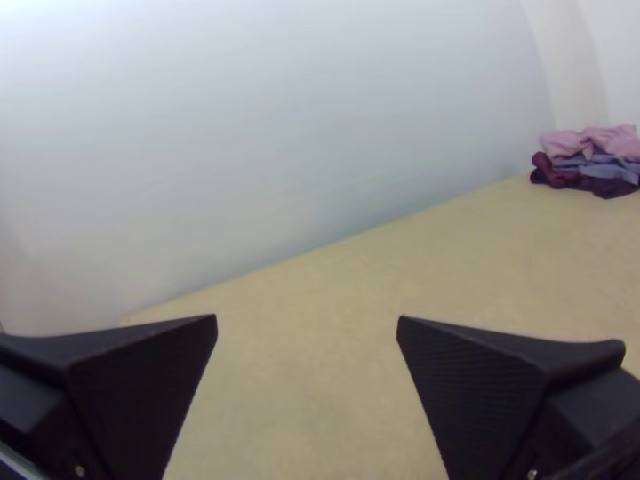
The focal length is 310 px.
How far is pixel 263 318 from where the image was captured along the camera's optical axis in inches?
13.37

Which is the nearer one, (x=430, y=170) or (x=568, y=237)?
(x=568, y=237)

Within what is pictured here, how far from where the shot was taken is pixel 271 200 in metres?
0.582

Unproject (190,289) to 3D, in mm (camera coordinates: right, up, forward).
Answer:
(-254, -97, 562)

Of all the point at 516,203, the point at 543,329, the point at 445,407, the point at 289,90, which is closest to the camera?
the point at 445,407

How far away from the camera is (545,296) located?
24.4cm

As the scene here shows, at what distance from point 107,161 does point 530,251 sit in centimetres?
68.6

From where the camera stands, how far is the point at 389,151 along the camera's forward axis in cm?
64.9

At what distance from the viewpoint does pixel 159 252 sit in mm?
527

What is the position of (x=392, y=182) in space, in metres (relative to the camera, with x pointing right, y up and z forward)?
(0.163, 0.129, 0.669)

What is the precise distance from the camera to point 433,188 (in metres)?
0.716

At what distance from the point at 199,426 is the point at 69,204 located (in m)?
0.497

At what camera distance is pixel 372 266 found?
15.62 inches

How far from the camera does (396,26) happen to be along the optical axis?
579 millimetres

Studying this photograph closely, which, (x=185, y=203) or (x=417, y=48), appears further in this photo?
(x=417, y=48)

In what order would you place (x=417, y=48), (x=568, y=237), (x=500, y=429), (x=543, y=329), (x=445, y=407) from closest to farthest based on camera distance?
(x=500, y=429) → (x=445, y=407) → (x=543, y=329) → (x=568, y=237) → (x=417, y=48)

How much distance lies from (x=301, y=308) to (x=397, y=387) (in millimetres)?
159

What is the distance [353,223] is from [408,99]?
320 mm

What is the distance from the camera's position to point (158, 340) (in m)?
0.067

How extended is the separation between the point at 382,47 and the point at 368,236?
440 mm

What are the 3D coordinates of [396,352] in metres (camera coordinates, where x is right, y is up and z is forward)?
(0.065, -0.095, 0.244)

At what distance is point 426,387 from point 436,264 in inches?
11.72

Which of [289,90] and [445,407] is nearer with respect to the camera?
[445,407]
